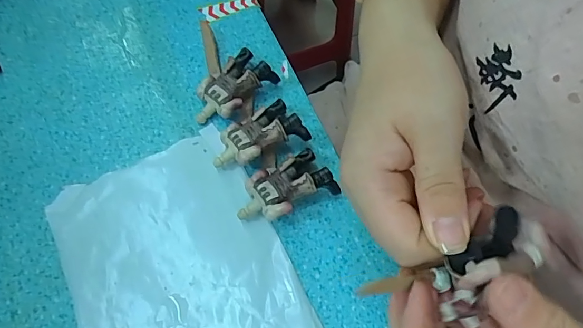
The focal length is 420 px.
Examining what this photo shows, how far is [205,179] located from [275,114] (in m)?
0.06

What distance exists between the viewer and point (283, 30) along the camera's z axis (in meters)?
1.19

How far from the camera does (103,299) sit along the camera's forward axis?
0.23 m

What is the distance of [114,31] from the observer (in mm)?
314

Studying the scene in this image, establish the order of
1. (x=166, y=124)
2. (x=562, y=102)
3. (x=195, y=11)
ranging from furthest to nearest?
(x=195, y=11) > (x=166, y=124) > (x=562, y=102)

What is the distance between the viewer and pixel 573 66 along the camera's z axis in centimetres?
16.6

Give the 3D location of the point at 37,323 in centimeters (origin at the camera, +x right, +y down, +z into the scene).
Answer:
(-13.9, 8.7, 22.9)

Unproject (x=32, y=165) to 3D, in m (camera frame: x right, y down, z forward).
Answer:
(-0.165, 0.001, 0.268)

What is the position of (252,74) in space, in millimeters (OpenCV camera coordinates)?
(-26, -60, 282)

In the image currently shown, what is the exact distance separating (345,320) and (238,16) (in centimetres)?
23.5

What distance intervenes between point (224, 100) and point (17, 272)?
0.519 ft

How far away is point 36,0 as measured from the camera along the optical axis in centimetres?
32.4

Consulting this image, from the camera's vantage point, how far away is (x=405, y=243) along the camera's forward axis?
180mm

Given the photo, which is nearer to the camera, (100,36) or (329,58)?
(100,36)

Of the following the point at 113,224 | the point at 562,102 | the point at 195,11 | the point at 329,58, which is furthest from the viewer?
the point at 329,58

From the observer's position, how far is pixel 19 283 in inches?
9.32

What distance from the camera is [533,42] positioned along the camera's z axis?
17.7cm

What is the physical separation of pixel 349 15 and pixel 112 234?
923 millimetres

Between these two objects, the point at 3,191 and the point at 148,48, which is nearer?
the point at 3,191

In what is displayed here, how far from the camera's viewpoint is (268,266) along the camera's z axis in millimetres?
250

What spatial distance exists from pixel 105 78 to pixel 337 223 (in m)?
0.19

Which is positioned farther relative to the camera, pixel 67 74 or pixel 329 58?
pixel 329 58

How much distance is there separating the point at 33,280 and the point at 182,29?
7.78 inches
